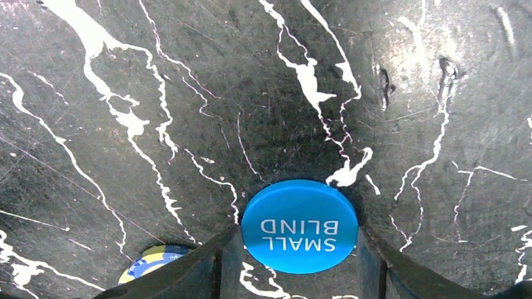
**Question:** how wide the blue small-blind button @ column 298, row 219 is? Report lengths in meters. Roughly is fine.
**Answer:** Approximately 0.05 m

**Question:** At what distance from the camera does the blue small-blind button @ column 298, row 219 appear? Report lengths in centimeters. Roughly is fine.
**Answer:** Approximately 14 cm

